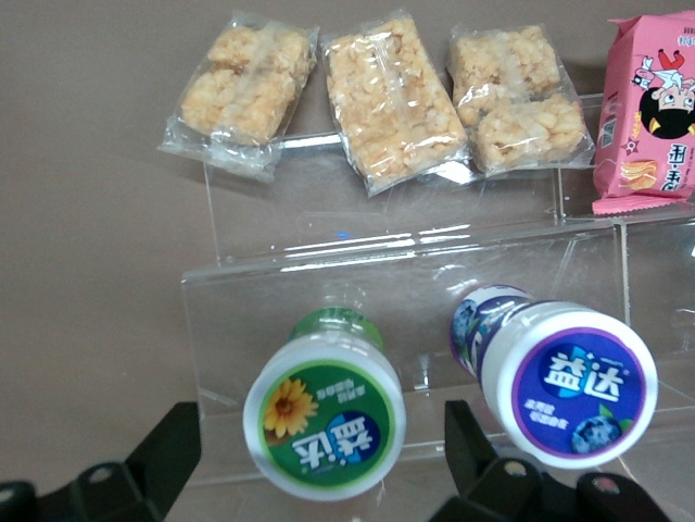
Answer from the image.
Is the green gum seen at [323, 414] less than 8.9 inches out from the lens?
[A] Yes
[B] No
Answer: A
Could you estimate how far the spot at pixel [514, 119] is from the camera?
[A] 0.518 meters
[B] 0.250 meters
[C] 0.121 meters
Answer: B
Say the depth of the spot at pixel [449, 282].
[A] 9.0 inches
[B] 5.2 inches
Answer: A
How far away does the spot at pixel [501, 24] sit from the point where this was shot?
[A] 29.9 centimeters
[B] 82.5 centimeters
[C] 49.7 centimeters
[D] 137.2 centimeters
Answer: A
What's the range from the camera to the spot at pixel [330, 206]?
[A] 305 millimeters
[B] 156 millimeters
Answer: A
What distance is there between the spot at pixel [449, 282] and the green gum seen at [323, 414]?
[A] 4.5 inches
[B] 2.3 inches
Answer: A
